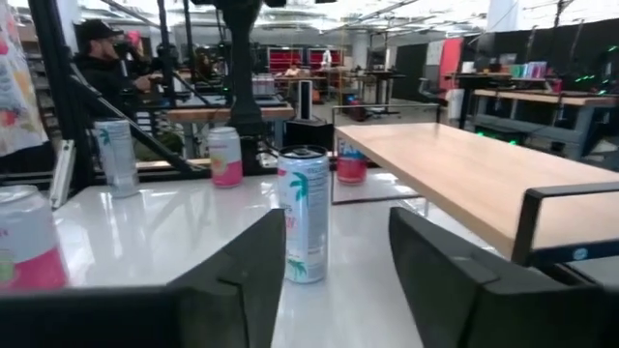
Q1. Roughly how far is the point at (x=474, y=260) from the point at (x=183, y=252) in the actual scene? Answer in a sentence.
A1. The real-world distance between the point at (x=474, y=260) and the point at (x=183, y=252) is approximately 440 mm.

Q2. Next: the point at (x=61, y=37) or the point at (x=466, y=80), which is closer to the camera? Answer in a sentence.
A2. Depth-wise, of the point at (x=61, y=37) and the point at (x=466, y=80), the nearer is the point at (x=61, y=37).

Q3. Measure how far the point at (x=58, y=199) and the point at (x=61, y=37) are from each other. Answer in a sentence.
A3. As the crow flies, the point at (x=58, y=199) to the point at (x=61, y=37) is 318 mm.

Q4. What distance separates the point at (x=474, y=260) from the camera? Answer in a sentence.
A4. The camera is separated from the point at (x=474, y=260) by 68 mm.

